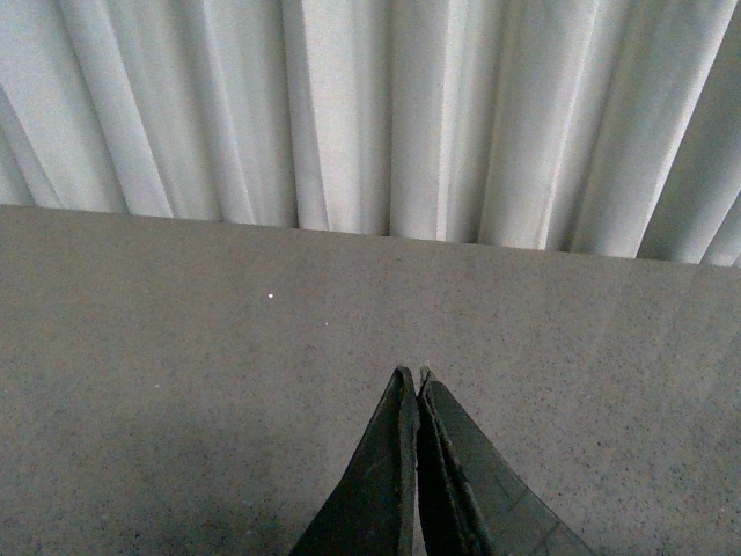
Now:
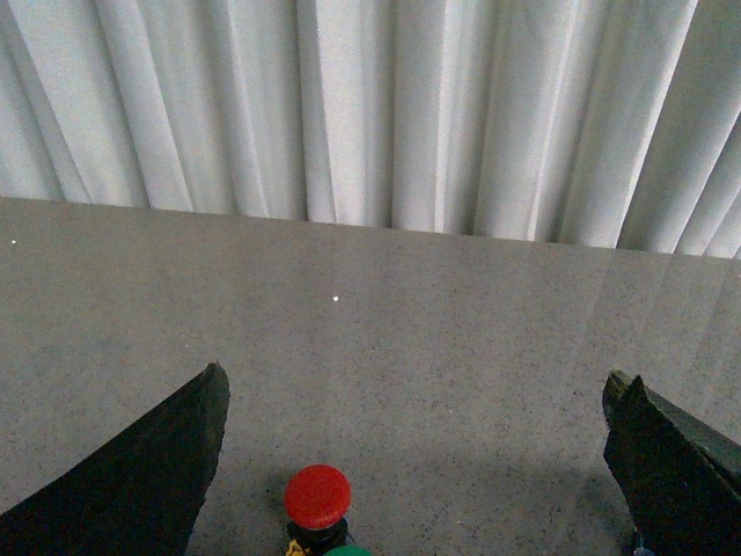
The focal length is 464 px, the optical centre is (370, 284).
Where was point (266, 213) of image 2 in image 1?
[253, 220]
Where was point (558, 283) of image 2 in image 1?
[574, 300]
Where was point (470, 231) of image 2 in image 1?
[476, 239]
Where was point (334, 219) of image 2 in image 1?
[326, 226]
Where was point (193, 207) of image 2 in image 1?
[174, 214]
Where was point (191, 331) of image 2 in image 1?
[164, 364]
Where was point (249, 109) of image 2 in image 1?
[230, 107]
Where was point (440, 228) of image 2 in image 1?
[443, 237]
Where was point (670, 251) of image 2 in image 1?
[696, 262]
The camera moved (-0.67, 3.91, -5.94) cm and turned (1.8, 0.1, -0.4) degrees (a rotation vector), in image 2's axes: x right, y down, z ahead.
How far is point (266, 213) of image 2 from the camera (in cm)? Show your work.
In image 1: (253, 220)
Lens distortion: small
Without the rotation = (253, 220) rotated by (-1.8, -0.1, 0.4) degrees = (253, 234)
Disparity in y = 234 − 213 = 21 px
Pixels from centre = 234 − 284 = -50 px
Depth = (focal length × move down − pixels from centre × move ahead) ÷ disparity = (464 × 3.91 − (-50) × (-5.94)) ÷ 21 = (1814.24 − 297) ÷ 21 = 1517.24 ÷ 21 = 72.2 cm
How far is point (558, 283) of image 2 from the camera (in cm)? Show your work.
In image 1: (574, 300)
Lens distortion: small
Without the rotation = (574, 300) rotated by (-1.8, -0.1, 0.4) degrees = (573, 316)
Disparity in y = 316 − 283 = 33 px
Pixels from centre = 316 − 284 = 32 px
Depth = (focal length × move down − pixels from centre × move ahead) ÷ disparity = (464 × 3.91 − 32 × (-5.94)) ÷ 33 = (1814.24 − (-190.08)) ÷ 33 = 2004.32 ÷ 33 = 60.7 cm
